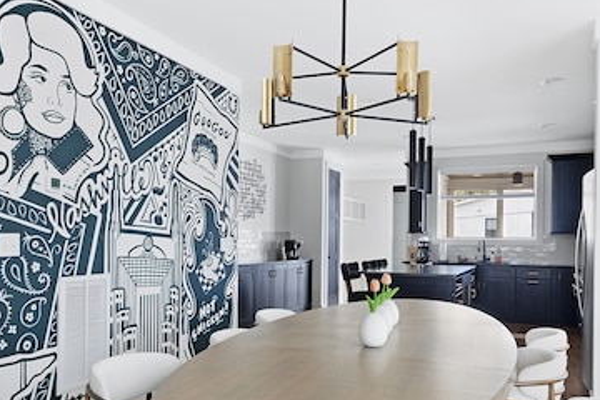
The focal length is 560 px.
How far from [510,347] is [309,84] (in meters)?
4.03

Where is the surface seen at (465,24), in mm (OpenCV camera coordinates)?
(1159, -1226, 4091)

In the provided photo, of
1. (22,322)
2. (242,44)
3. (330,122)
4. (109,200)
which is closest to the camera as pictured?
(22,322)

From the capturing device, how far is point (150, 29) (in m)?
4.09

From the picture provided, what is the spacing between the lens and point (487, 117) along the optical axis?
685 cm

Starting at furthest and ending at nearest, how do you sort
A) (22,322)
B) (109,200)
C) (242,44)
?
(242,44), (109,200), (22,322)

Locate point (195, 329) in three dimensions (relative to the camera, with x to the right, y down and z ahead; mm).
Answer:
(-852, 1055, 4462)

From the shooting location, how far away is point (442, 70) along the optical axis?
5.12 metres

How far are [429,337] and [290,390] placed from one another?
985 millimetres

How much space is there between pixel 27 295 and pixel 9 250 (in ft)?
0.91

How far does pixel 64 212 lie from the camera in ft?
10.7

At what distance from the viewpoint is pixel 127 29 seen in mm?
3868

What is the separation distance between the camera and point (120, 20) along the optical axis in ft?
12.5

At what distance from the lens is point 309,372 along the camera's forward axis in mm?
1567

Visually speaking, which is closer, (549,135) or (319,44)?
(319,44)

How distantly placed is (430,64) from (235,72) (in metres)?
1.73

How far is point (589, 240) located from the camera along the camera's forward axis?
4.24m

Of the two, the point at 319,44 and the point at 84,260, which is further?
the point at 319,44

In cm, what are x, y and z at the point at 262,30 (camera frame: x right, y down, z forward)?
(-28, -123, 420)

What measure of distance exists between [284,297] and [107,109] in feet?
16.0

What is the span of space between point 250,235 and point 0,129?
5.37 m

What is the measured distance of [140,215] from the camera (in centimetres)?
390

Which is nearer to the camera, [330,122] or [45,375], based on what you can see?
[45,375]
